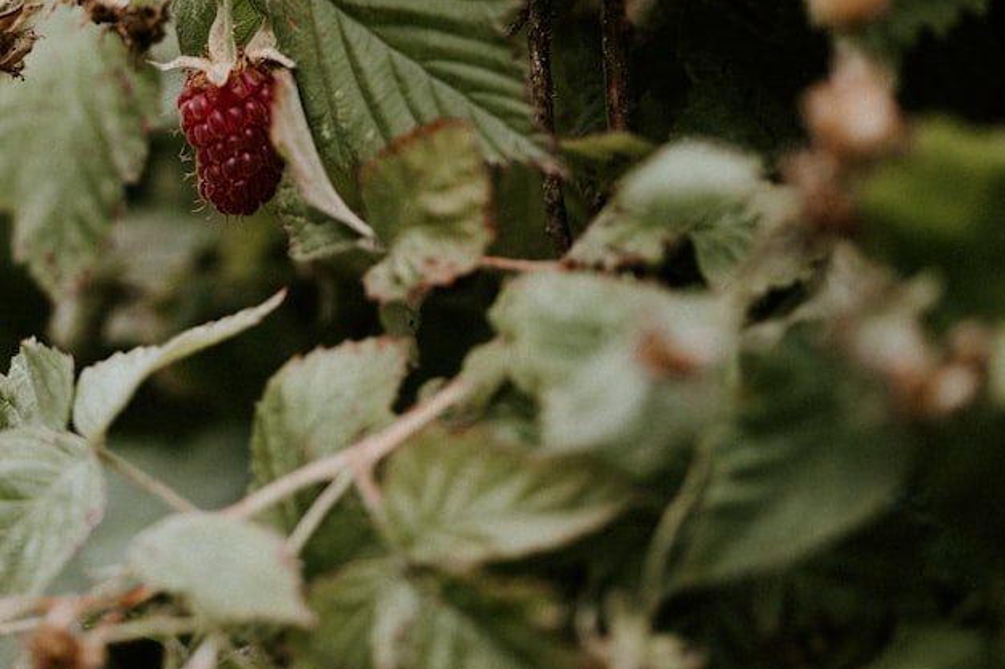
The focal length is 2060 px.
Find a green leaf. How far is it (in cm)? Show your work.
Position in the image: (71, 146)
Endpoints: (39, 281), (81, 15)
Apparent size = sqrt((81 - 39)^2 + (281 - 15)^2) = 269 px
Physical size ≈ 4.8 cm
Distance from the camera = focal length * physical size / apparent size = 2060 * 4.8 / 269 = 36.8 cm
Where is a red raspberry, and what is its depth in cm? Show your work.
Position in the image: (231, 138)
Endpoints: (223, 84), (244, 215)
Apparent size = sqrt((244 - 223)^2 + (215 - 84)^2) = 133 px
Physical size ≈ 2.0 cm
Distance from the camera = focal length * physical size / apparent size = 2060 * 2.0 / 133 = 31.0 cm
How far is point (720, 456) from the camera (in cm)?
24.0
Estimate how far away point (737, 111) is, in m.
0.303
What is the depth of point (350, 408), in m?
0.273
